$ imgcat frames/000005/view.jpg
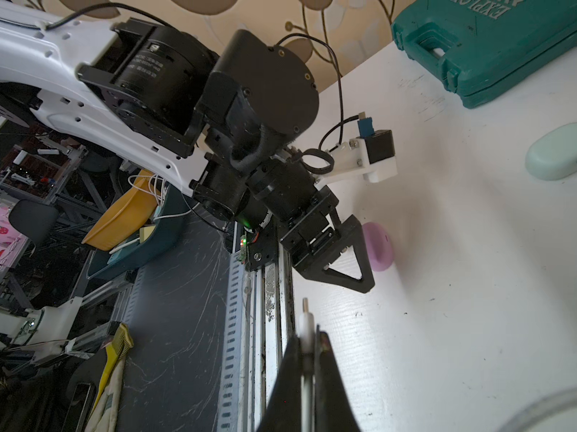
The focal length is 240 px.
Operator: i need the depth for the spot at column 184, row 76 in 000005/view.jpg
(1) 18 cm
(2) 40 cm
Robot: 1
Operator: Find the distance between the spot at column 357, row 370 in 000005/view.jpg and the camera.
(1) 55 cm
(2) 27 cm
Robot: 2
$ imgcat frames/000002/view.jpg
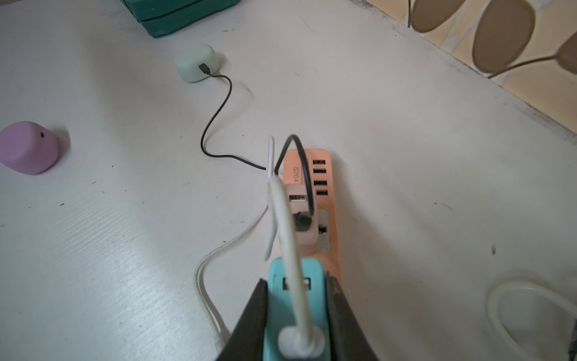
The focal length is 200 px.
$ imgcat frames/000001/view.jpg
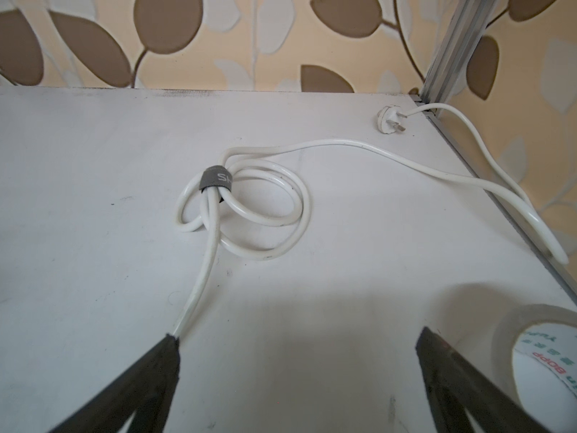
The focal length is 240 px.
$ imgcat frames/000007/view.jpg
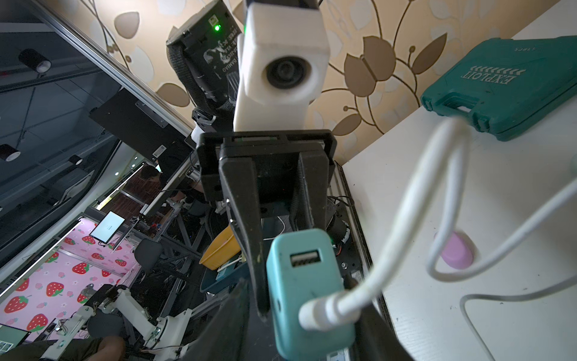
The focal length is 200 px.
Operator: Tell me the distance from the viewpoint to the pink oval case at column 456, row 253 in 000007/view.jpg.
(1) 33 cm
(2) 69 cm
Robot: 1
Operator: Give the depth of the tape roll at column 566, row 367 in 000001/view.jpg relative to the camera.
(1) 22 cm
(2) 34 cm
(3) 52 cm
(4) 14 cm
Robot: 4
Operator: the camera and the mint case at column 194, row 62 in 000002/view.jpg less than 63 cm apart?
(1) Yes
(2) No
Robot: 1
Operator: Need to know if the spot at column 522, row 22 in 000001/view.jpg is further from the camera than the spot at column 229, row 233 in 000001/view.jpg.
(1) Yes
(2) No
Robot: 1
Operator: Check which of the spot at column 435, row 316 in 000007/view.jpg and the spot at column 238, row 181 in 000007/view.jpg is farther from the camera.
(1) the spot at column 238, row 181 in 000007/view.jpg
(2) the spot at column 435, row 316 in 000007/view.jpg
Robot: 2
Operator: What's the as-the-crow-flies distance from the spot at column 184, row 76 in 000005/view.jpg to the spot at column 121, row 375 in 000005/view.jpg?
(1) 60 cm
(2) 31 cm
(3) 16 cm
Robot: 1
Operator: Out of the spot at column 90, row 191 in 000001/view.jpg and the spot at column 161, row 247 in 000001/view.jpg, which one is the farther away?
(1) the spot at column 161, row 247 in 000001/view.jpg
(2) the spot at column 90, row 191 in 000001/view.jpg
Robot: 2
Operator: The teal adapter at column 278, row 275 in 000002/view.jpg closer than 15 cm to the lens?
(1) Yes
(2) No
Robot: 1
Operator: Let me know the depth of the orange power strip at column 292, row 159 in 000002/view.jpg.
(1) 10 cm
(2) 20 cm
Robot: 2
